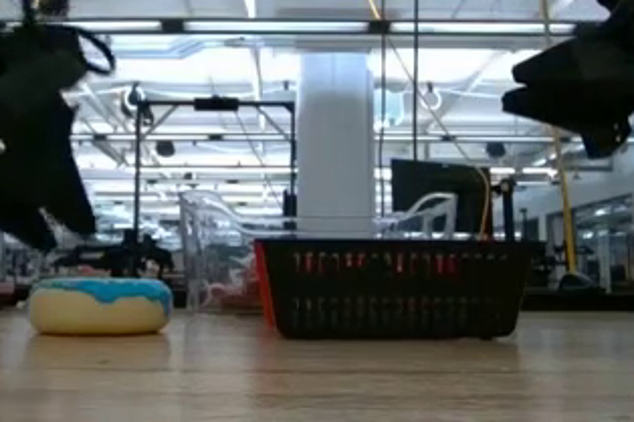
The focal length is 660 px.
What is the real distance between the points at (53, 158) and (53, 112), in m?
0.03
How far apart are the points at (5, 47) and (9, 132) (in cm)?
7.0
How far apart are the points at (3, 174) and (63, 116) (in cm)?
4.6
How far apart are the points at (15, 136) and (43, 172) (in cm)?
3.4
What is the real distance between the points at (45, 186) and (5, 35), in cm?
10.4
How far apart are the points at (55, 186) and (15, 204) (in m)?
0.08
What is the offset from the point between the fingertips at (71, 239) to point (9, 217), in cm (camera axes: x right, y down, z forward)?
-4.6, -1.4, 1.3
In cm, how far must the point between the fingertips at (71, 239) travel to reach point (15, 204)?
5.2
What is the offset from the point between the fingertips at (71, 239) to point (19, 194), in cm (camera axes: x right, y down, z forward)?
-4.2, -2.9, 2.1
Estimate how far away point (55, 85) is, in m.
0.34
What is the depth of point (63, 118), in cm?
37.6
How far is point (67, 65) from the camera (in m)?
0.34
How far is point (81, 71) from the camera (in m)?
0.35
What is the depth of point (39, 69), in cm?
33.5
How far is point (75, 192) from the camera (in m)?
0.39
